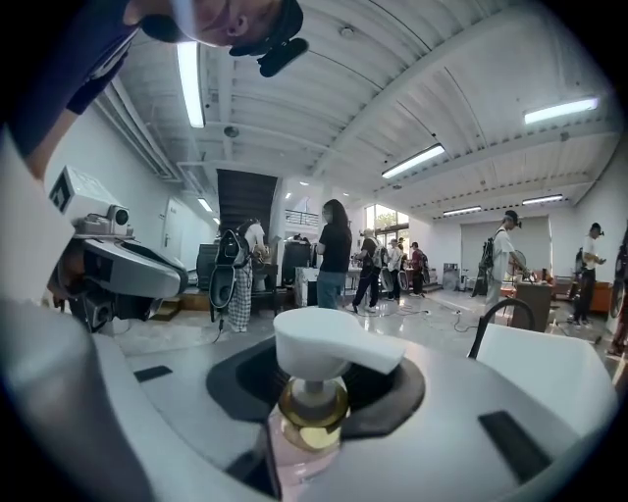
> Camera distance of the spot at pixel (x=379, y=162)?
1) 2.67 m
2) 3.84 m
1
> Need depth of the spot at pixel (x=388, y=302) from the camera.
1) 2.04 m
2) 3.46 m
2
> What's the range from the camera to the spot at pixel (x=213, y=147)?
1) 2.11 m
2) 0.99 m
1
> If I'm looking through this camera, how far away is the spot at pixel (x=302, y=287)?
1) 1.27 m
2) 2.53 m
2
> Find out if the spot at pixel (x=205, y=264) is farther than 1 m from the camera
1) Yes
2) No
1
